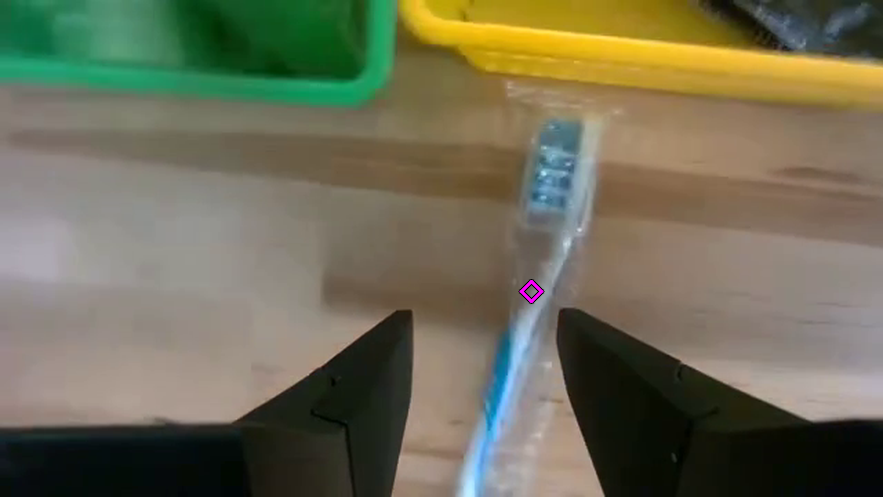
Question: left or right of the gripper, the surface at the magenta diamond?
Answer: right

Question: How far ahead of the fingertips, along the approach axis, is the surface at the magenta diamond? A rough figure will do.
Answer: 4 centimeters

